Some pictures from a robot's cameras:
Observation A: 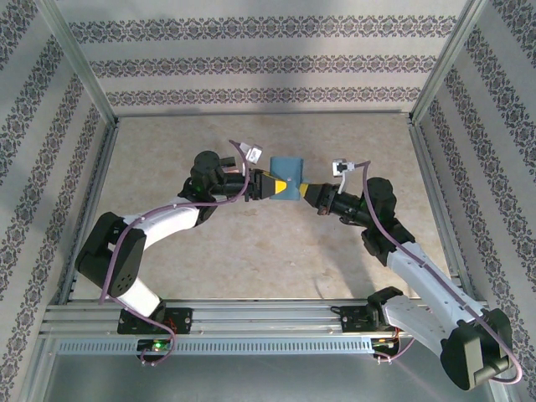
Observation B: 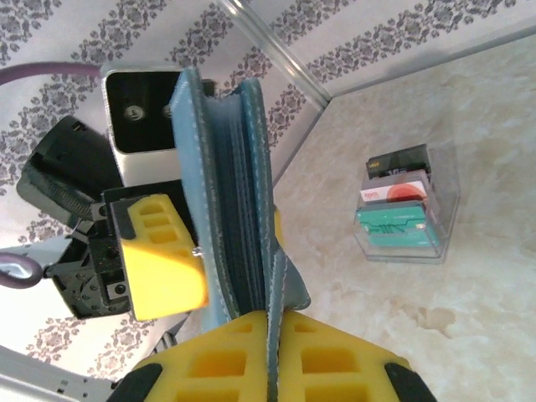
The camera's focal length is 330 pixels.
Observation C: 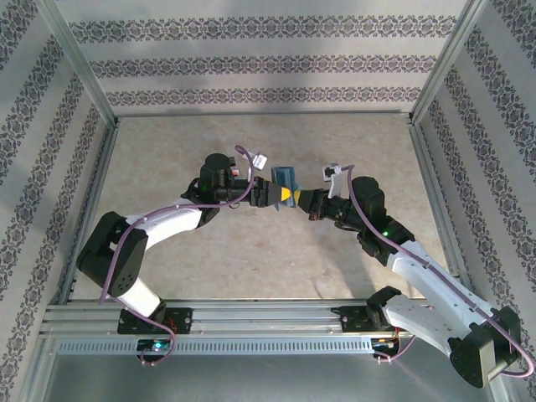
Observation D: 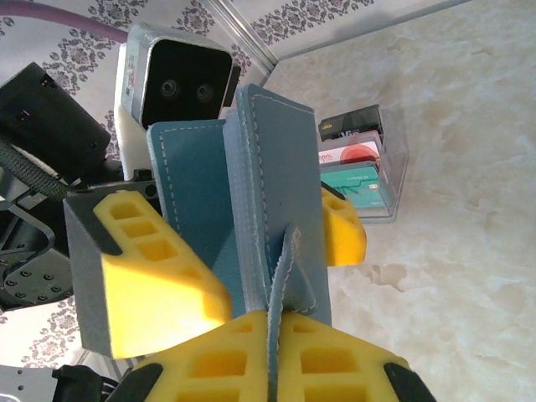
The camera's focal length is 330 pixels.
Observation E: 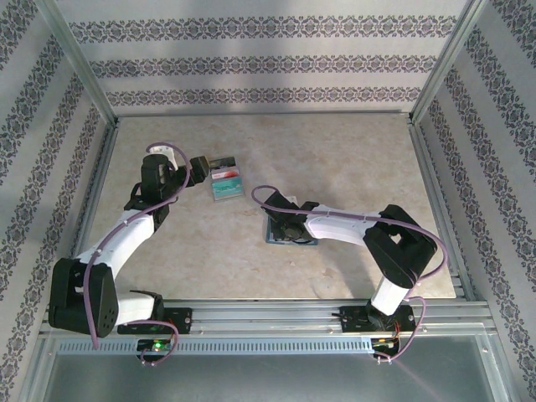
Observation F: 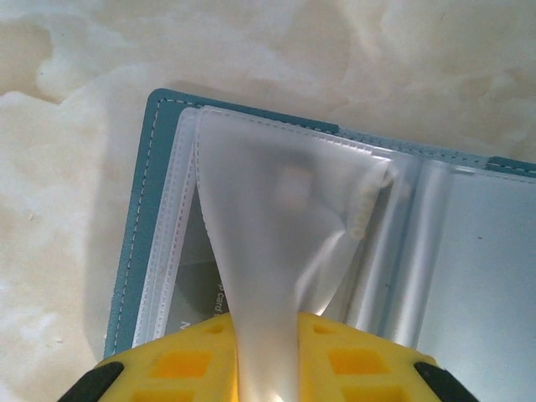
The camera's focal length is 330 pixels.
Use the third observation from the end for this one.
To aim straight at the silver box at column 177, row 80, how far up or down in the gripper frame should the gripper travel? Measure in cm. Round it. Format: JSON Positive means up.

{"up_cm": 6}

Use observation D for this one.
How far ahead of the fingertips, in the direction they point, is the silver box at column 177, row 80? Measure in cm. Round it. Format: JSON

{"value_cm": 9}

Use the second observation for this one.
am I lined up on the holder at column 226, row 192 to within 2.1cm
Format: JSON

{"value": false}

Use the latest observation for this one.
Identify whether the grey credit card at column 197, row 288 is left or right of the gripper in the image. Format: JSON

{"value": "left"}

